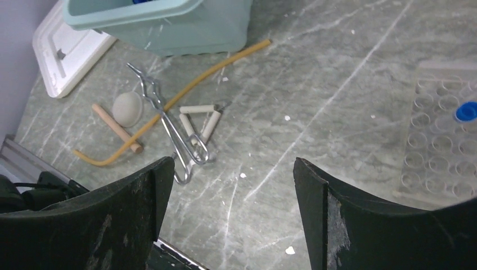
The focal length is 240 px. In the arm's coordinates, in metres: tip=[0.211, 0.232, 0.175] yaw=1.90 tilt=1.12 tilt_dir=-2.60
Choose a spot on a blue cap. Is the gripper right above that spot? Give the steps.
Blue cap: at (466, 112)
Spot straight below the gripper: (294, 174)
Error right in the image ≈ 0.146 m
Error up in the image ≈ 0.039 m
Image right, in the arm's axes = (cos(yaw), sin(yaw)) = (cos(1.90), sin(1.90)) = (-0.323, 0.946)
Image up, in the arm's axes = (-sin(yaw), cos(yaw)) = (-0.946, -0.323)
Move = error right · image right + error up · image up = 0.146 · (-0.323, 0.946) + 0.039 · (-0.946, -0.323) = (-0.084, 0.126) m
Target = tip + move = (0.211, 0.232) + (-0.084, 0.126) = (0.127, 0.358) m
Distance to move = √((-0.084)² + 0.126²) = 0.151 m
Lined up (within 0.02 m)? 0.151 ≥ 0.02, so no
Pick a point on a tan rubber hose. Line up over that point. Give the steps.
Tan rubber hose: at (259, 46)
Spot straight below the gripper: (294, 174)
Error right in the image ≈ -0.039 m
Error up in the image ≈ 0.177 m
Image right, in the arm's axes = (cos(yaw), sin(yaw)) = (cos(1.90), sin(1.90)) = (-0.323, 0.946)
Image up, in the arm's axes = (-sin(yaw), cos(yaw)) = (-0.946, -0.323)
Move = error right · image right + error up · image up = -0.039 · (-0.323, 0.946) + 0.177 · (-0.946, -0.323) = (-0.155, -0.094) m
Target = tip + move = (0.211, 0.232) + (-0.155, -0.094) = (0.056, 0.138) m
Distance to move = √((-0.155)² + (-0.094)²) = 0.181 m
Lined up to begin with (within 0.02 m)? 0.181 ≥ 0.02, so no
